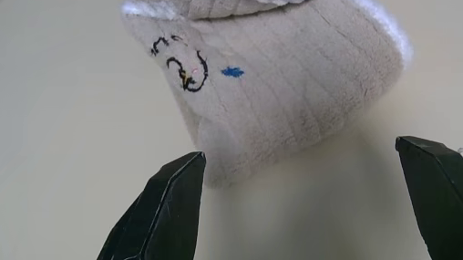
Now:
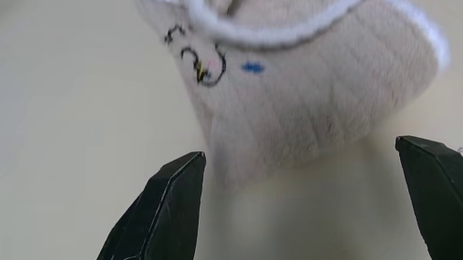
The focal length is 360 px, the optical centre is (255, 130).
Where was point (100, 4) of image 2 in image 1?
[93, 17]
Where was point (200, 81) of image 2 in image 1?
[185, 87]
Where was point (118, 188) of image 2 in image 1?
[113, 192]
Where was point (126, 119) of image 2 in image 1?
[119, 126]
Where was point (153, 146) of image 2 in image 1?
[146, 151]
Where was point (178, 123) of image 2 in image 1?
[169, 129]
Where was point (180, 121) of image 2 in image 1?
[171, 127]
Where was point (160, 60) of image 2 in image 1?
[151, 69]
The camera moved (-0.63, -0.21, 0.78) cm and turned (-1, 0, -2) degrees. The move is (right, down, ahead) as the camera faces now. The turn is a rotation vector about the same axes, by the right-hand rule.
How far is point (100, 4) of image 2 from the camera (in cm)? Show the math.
In image 1: (93, 17)
Lens distortion: small
With the camera's turn undone = (93, 17) rotated by (1, 0, 2) degrees = (96, 4)
Disparity in x = 96 - 100 = -4 px, too small to triangulate
Depth: about 22.9 cm
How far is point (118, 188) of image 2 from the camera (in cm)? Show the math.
In image 1: (113, 192)
Lens distortion: small
With the camera's turn undone = (113, 192) rotated by (1, 0, 2) degrees = (111, 181)
Disparity in x = 111 - 118 = -7 px, too small to triangulate
Depth: about 16.7 cm
